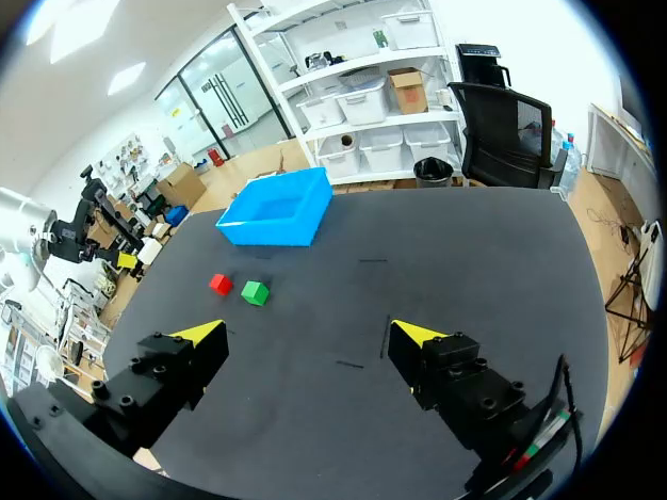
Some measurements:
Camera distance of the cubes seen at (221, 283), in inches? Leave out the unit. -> 15
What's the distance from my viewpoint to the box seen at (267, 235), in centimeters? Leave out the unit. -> 42
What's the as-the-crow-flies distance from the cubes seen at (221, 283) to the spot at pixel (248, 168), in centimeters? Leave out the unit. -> 283
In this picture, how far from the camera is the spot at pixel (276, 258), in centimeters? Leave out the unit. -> 42
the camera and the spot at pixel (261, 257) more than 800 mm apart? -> no
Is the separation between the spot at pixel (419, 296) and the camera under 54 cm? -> yes
